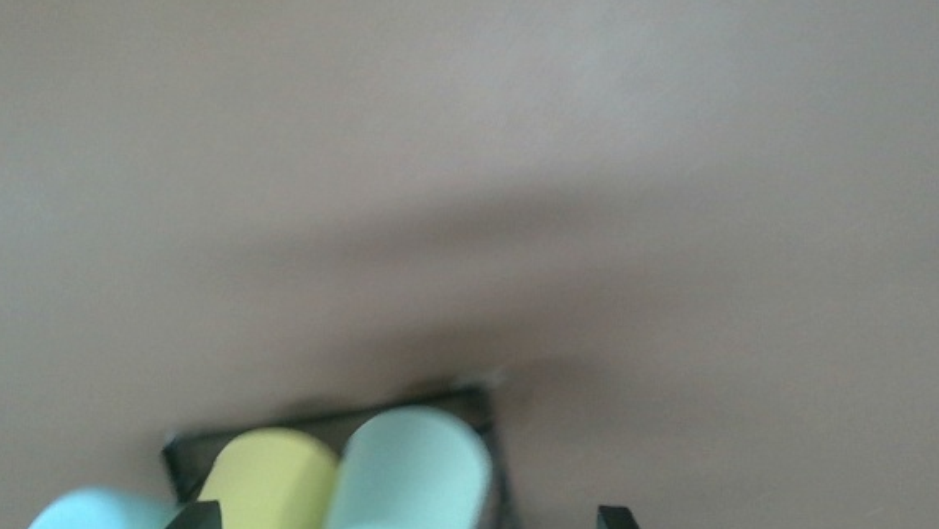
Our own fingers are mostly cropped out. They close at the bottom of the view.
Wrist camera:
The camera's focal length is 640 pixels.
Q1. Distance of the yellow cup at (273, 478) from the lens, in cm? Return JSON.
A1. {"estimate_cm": 30.3}

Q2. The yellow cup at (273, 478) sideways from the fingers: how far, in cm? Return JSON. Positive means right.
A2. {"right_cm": -7.6}

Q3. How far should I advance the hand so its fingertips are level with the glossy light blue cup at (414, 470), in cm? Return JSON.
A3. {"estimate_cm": 11.9}

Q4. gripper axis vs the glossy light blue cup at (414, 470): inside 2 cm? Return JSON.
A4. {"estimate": false}

